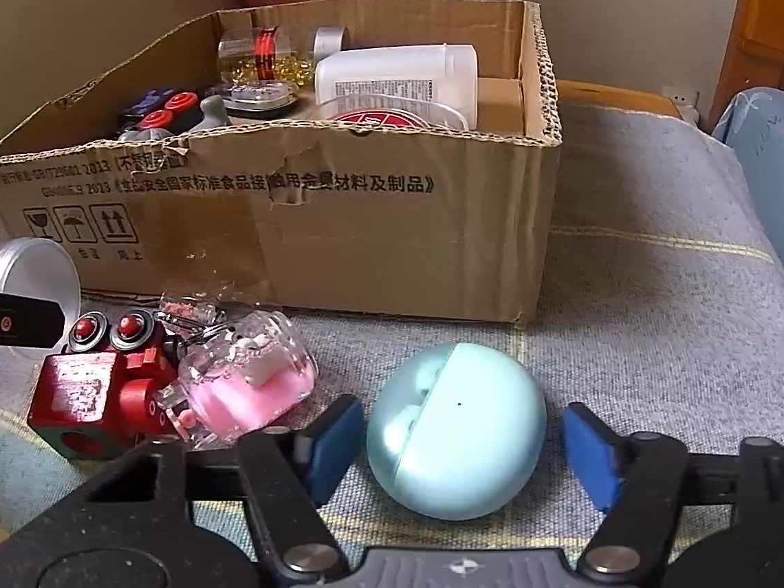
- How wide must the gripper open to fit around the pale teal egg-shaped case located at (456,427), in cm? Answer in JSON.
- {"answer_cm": 4.5}
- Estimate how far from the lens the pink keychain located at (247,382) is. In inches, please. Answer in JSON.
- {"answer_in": 5.6}
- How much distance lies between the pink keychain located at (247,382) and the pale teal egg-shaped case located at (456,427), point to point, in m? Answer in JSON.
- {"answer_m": 0.066}
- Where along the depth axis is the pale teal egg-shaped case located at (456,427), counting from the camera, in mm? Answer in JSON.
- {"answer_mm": 122}
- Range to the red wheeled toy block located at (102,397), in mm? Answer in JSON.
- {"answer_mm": 128}
